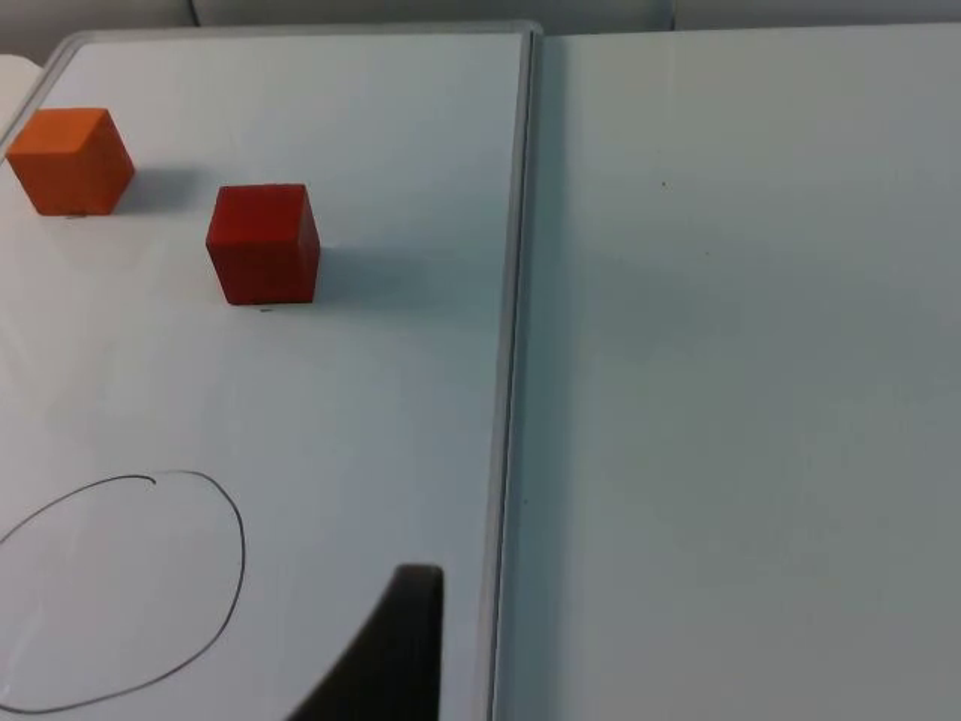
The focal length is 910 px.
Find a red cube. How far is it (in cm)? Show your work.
Position in the image: (263, 242)
Edge pixels: (261, 184), (264, 303)
Apparent span = sqrt((264 - 261)^2 + (303 - 184)^2) = 119 px
Real span ≈ 6.8 cm
Depth = focal length * real span / apparent span = 910 * 6.8 / 119 = 52.0 cm
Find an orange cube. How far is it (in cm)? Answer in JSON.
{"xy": [68, 158], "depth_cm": 57.6}
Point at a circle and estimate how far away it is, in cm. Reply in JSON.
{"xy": [113, 588], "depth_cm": 42.9}
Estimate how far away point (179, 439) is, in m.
0.483
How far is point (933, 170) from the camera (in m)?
0.588
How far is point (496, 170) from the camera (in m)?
0.616
